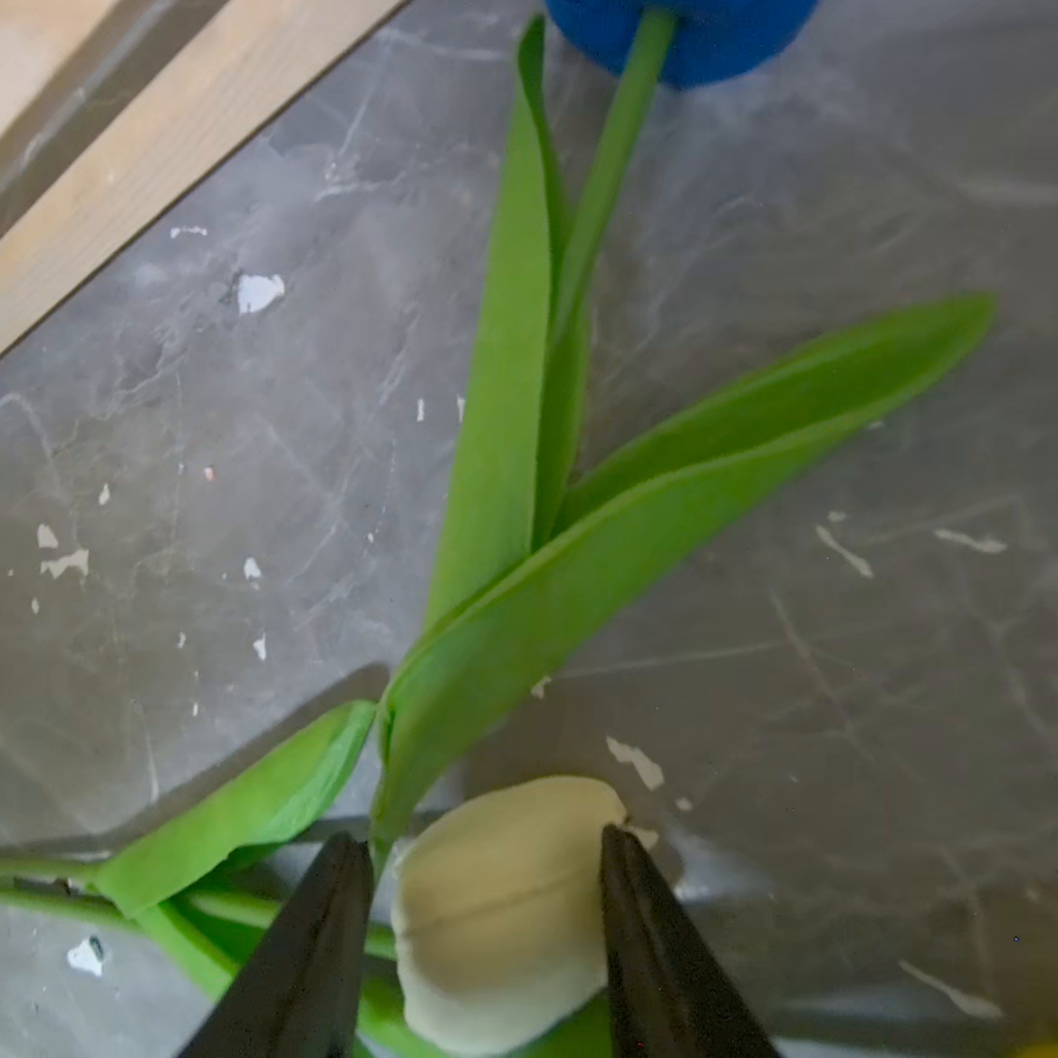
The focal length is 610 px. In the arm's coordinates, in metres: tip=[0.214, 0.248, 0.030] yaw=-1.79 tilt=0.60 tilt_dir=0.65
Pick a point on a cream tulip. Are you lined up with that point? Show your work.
Cream tulip: at (501, 911)
Spot straight below the gripper: (478, 857)
Error right in the picture ≈ 0.005 m
Error up in the picture ≈ -0.005 m
Picture right, in the arm's axes = (cos(yaw), sin(yaw)) = (cos(-1.79), sin(-1.79)) = (-0.217, -0.976)
Picture up, in the arm's axes = (-sin(yaw), cos(yaw)) = (0.976, -0.217)
Move = error right × picture right + error up × picture up = 0.005 × (-0.217, -0.976) + (-0.005) × (0.976, -0.217) = (-0.006, -0.004) m
New position = tip + move = (0.214, 0.248) + (-0.006, -0.004) = (0.208, 0.244) m
Length of the move = √((-0.006)² + (-0.004)²) = 0.007 m
Lined up (within 0.02 m)? 0.007 < 0.02, so yes
